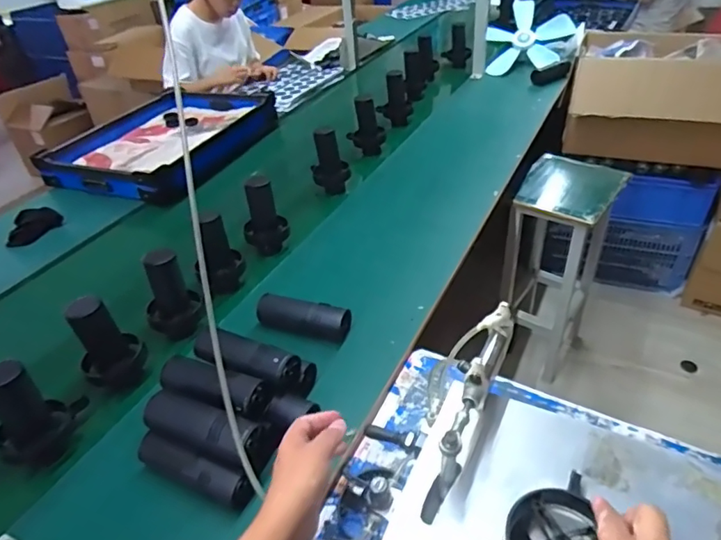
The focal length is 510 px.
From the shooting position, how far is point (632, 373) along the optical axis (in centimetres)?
165.9

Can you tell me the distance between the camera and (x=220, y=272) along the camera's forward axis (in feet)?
3.200

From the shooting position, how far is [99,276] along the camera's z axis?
124.1 centimetres

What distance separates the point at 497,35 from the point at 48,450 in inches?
80.26

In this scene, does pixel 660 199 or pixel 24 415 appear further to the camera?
pixel 660 199

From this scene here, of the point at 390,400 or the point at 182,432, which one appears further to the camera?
the point at 390,400

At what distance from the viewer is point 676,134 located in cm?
162.5

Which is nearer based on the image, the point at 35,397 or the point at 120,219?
the point at 35,397

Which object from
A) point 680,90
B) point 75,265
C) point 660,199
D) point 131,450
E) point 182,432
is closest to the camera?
point 182,432

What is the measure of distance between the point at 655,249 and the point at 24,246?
2038 mm

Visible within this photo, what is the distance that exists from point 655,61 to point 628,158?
1.028 feet

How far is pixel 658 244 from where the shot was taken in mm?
1892

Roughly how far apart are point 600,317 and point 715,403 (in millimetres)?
444

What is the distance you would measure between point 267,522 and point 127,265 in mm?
1010

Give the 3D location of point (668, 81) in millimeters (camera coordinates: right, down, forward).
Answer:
(962, -589, 1587)

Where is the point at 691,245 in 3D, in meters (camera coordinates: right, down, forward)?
(1.229, -0.090, 1.882)

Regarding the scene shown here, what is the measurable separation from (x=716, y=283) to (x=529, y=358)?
74.7 centimetres

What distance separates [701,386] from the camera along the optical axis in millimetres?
1674

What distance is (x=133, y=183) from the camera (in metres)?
1.323

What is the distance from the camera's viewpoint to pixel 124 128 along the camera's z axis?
1.805m

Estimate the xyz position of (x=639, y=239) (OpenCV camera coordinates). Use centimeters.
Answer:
(103.1, -11.3, 187.6)

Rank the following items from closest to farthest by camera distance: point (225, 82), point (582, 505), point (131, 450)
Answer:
1. point (582, 505)
2. point (131, 450)
3. point (225, 82)

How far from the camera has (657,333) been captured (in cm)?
178.6
